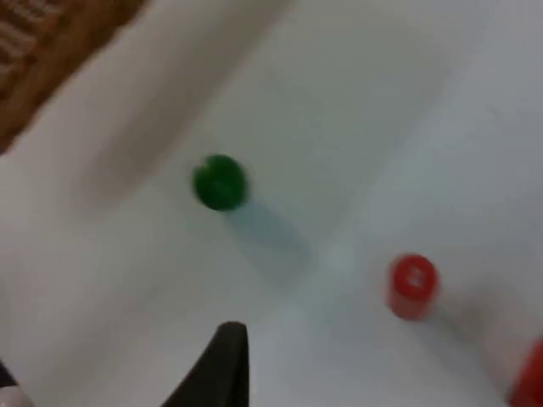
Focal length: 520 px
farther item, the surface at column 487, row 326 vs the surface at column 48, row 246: the surface at column 48, row 246
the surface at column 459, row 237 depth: 388 mm
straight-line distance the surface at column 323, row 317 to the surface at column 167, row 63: 281 mm
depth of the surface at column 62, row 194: 447 mm
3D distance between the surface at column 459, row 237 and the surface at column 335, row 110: 149 mm
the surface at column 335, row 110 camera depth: 446 mm
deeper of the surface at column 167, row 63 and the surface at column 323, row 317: the surface at column 167, row 63
